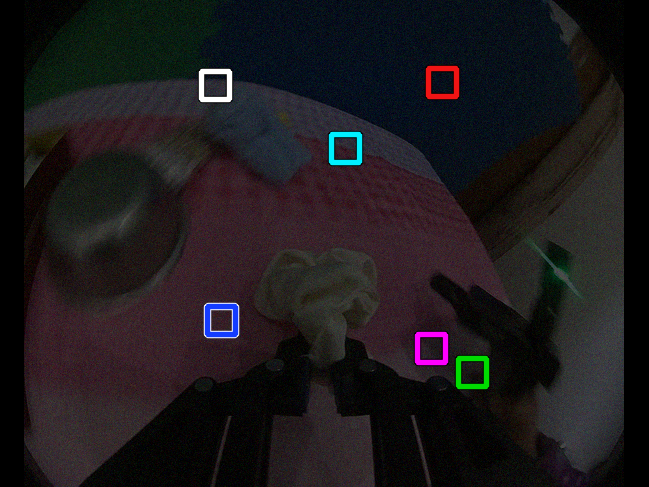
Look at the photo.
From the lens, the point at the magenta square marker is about 7.3 in away.
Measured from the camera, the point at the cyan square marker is 12.3 in away.
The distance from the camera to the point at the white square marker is 10.3 in.
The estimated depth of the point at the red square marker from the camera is 14.6 in.
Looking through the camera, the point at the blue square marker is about 4.9 in away.
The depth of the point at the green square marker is 7.5 in.
